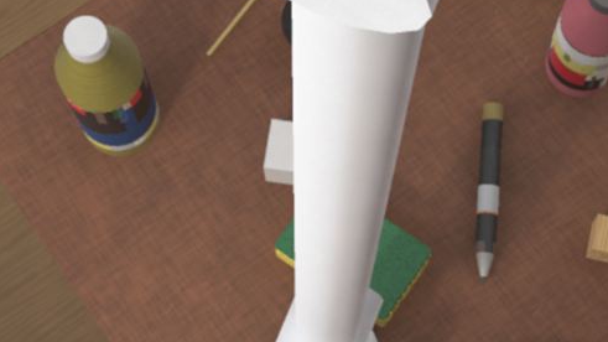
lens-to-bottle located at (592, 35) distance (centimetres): 112.5
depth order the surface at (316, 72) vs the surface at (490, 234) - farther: surface at (490, 234)
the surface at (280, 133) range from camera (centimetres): 119.2
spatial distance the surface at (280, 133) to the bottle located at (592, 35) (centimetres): 25.1
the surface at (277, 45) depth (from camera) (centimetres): 125.6
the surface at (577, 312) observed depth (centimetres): 118.6
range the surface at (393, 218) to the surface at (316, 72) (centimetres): 71.5
